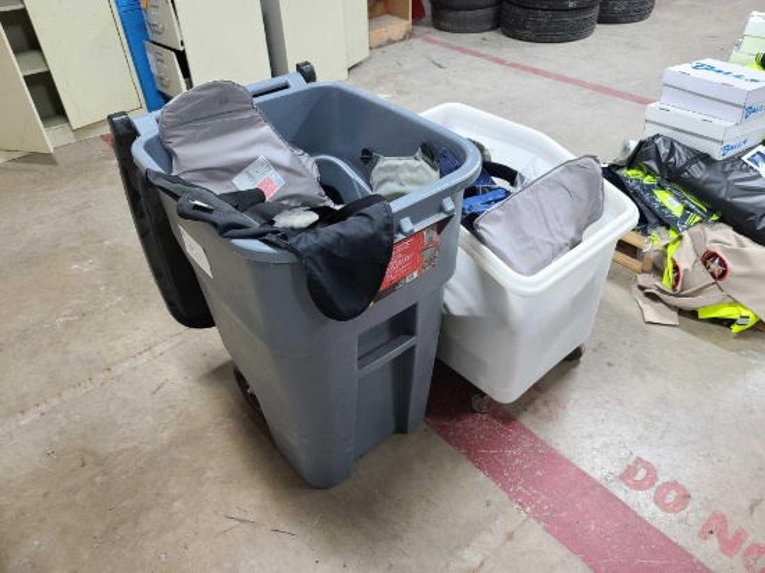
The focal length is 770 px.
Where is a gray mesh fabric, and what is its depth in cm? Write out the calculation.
Position in the image: (235, 146)
Endpoints: (166, 106), (331, 203)
Apparent size = √((331 - 166)² + (203 - 106)²) = 191 px
True size ≈ 45.3 cm
Depth = focal length · true size / apparent size = 770 · 45.3 / 191 = 182.6 cm
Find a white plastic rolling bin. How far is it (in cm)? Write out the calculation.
Position in the image: (508, 301)
Endpoints: (516, 398), (527, 128)
Apparent size = √((527 - 516)² + (398 - 128)²) = 270 px
True size ≈ 66.6 cm
Depth = focal length · true size / apparent size = 770 · 66.6 / 270 = 189.9 cm
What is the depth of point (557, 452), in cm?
198.9
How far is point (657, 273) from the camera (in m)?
2.53
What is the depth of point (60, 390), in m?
2.20
